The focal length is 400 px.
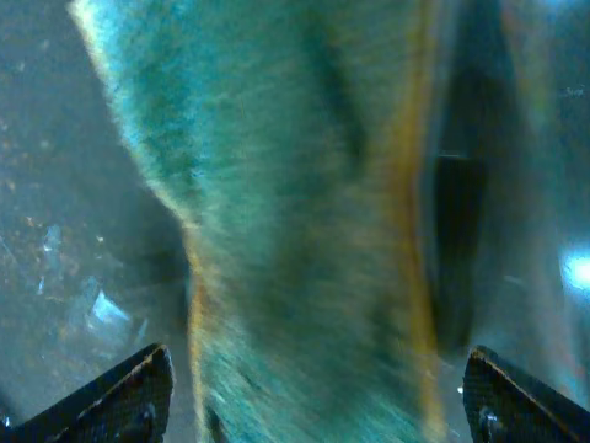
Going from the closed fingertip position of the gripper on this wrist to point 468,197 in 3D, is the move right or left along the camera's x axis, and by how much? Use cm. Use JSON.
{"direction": "right", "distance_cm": 3.2}

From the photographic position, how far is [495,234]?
0.282ft

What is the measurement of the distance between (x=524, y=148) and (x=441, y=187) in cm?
1.8

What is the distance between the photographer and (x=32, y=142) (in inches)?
3.52

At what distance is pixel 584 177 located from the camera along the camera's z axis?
0.264 feet

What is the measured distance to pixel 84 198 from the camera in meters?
0.094

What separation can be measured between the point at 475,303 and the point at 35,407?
127mm

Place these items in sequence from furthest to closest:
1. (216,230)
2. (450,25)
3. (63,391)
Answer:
1. (63,391)
2. (216,230)
3. (450,25)

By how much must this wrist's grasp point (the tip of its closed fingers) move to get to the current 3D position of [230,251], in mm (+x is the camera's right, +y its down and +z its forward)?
(-20, -27, 3)

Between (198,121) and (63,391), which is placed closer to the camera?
(198,121)

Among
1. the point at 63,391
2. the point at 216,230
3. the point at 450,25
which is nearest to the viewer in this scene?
the point at 450,25

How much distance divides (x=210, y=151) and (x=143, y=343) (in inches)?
2.26

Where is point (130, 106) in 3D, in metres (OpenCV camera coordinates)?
(-0.034, -0.024, 0.086)

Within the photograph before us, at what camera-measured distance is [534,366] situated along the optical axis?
9.9 centimetres

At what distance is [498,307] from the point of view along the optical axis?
93 millimetres

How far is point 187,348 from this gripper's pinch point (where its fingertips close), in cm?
3.6

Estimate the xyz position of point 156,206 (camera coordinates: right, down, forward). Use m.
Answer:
(-0.032, -0.004, 0.094)

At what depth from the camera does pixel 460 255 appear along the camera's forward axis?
8.8cm

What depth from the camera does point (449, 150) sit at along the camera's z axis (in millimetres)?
80

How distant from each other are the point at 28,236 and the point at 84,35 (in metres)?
0.050

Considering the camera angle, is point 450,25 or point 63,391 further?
point 63,391

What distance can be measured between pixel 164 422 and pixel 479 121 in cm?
9.5

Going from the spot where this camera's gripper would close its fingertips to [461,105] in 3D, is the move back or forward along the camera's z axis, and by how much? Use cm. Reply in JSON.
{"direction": "back", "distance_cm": 1.8}

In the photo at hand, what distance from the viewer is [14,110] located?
87mm

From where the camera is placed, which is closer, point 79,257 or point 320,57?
point 320,57

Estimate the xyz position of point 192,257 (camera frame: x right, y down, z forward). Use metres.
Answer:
(-0.025, 0.009, 0.098)
